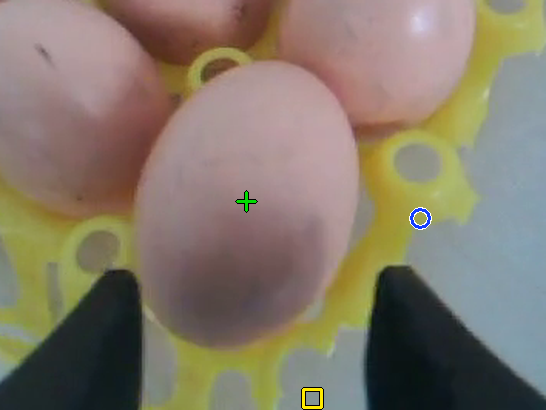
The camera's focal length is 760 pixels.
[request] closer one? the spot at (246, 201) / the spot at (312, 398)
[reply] The spot at (246, 201)
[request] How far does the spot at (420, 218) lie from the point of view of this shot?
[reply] 15.5 cm
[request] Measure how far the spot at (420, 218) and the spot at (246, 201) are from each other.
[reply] 4.6 cm
